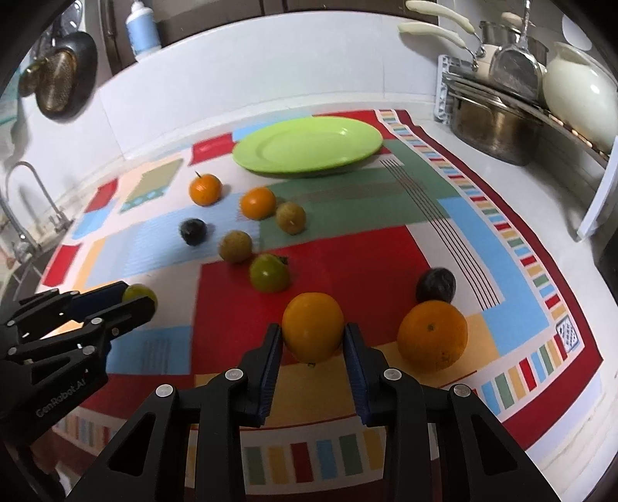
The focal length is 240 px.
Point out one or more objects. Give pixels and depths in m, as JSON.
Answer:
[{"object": "yellow-green fruit", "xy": [137, 292], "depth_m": 0.128}, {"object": "dark round fruit", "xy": [435, 285], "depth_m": 0.134}, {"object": "orange-yellow fruit", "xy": [313, 324], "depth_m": 0.101}, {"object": "larger orange", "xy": [432, 336], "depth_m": 0.105}]

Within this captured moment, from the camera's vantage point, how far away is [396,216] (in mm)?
210

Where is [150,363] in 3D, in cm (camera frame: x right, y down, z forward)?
(-12.3, 7.4, 13.8)

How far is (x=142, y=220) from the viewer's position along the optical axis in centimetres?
26.4

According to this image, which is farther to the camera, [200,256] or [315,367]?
[200,256]

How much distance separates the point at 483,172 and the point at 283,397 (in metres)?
0.367

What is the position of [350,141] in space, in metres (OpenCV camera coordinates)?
(0.055, -0.181, 0.312)

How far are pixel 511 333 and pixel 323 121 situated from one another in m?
0.409

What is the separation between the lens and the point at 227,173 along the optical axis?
304 mm

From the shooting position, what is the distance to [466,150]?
1.021ft

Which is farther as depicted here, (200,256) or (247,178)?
(247,178)

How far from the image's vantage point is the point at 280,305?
163mm

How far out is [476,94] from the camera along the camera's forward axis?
9.51 inches

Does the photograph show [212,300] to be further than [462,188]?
No

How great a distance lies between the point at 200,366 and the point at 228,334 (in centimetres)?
3.0

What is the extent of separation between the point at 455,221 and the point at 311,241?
14.2 cm

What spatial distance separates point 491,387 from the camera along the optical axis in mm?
105

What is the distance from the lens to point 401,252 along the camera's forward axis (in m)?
0.182
